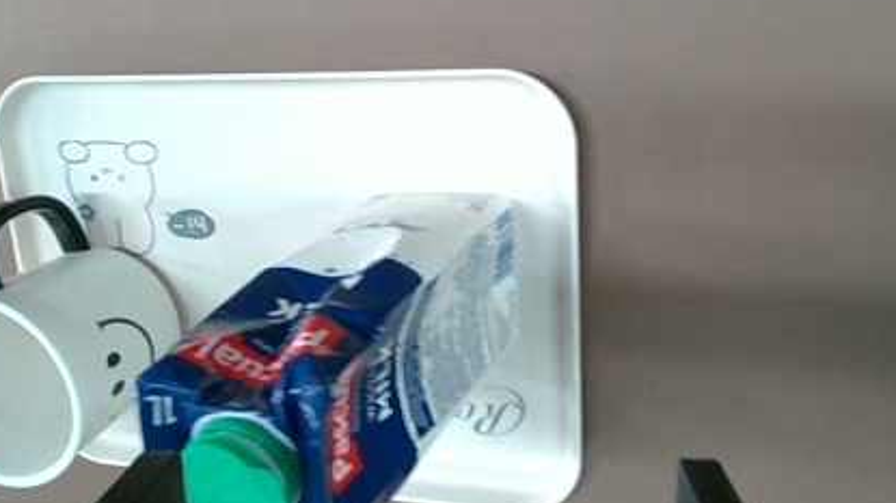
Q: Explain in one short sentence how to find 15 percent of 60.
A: Multiply 60 by 0.15 to get 9.
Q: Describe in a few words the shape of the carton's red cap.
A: The cap is green, and round.
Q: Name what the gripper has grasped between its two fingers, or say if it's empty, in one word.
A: Empty
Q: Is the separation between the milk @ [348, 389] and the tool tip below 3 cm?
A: No.
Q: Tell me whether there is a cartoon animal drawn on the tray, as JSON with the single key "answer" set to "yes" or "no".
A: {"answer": "yes"}
